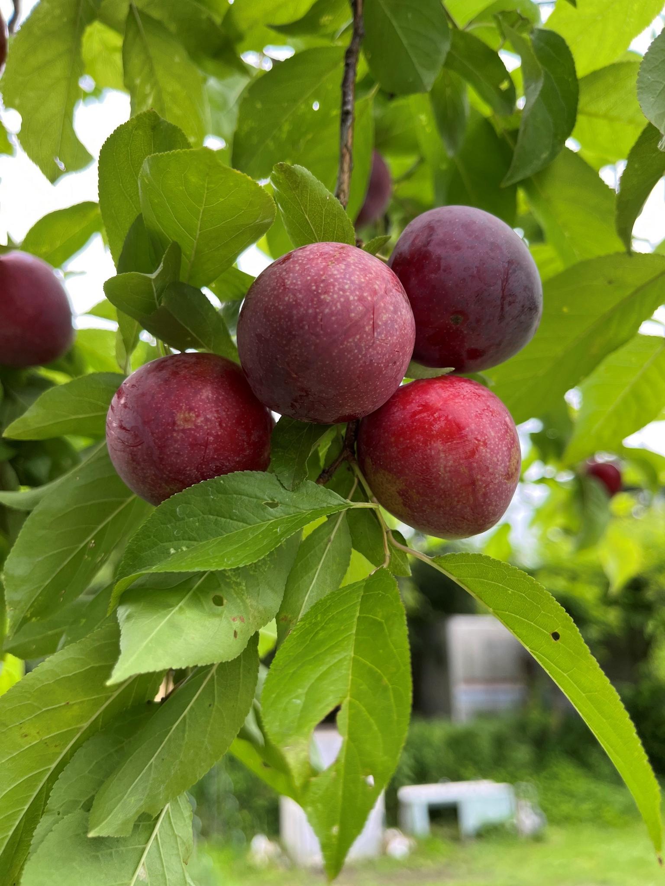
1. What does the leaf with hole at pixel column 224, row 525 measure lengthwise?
2.7 in.
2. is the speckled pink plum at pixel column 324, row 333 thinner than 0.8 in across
No.
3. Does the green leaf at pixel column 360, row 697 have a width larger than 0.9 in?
Yes.
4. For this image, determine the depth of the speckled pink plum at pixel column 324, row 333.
13.3 in.
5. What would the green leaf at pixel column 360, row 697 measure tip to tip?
3.1 in.
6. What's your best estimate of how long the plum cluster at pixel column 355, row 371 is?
5.3 in.
